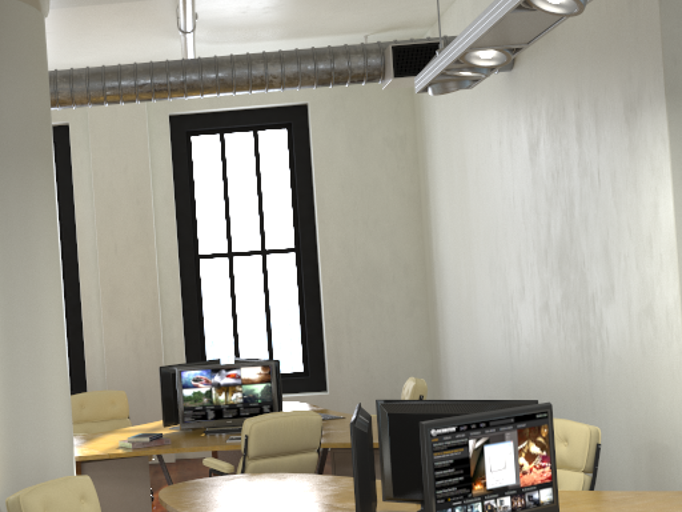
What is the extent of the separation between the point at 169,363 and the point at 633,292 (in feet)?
22.7

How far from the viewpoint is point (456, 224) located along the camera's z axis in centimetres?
1214

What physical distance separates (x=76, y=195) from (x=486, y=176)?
4.91 m

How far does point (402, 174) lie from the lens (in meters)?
13.8

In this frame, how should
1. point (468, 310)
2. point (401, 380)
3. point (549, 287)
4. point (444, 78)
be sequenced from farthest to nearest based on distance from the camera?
point (401, 380) > point (468, 310) > point (549, 287) > point (444, 78)

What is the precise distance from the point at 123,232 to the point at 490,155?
4471 mm

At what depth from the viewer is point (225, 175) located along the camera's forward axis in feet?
45.5

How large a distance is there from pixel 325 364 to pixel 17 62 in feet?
24.7

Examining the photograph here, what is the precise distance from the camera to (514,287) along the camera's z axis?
10.2 m

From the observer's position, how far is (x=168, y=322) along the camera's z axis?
13.4 metres

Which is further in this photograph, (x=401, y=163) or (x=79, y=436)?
(x=401, y=163)

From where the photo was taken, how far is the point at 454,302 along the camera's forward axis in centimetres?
1241

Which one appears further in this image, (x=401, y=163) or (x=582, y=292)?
(x=401, y=163)

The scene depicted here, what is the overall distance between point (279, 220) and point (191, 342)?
8.20 metres

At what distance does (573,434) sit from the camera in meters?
7.05

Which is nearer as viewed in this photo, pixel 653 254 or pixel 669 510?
pixel 669 510

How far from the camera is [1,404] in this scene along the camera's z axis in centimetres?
676

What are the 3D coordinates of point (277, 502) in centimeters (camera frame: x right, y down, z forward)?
(-34, 131, 636)

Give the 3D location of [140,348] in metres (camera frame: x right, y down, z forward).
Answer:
(-2.23, 1.04, 13.14)

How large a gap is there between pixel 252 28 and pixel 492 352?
387 centimetres

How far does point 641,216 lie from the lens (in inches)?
291

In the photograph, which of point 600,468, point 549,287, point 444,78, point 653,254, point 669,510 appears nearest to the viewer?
point 669,510

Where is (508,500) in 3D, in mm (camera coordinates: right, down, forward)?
(701, 1056, 5328)
